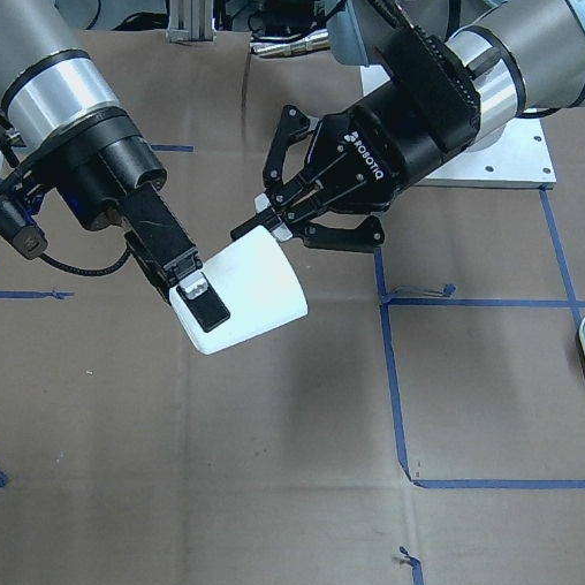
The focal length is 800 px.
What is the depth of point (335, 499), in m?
0.852
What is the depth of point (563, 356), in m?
0.954
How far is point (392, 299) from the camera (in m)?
0.986
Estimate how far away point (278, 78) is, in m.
1.138
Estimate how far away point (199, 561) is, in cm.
80.9
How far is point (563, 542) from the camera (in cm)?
83.9
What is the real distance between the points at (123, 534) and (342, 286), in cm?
40.3
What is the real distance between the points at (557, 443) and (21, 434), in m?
0.596
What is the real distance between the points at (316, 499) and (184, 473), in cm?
14.3
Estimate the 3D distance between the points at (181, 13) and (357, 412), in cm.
65.1
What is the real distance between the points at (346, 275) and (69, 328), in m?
0.343
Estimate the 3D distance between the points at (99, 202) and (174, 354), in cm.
37.8
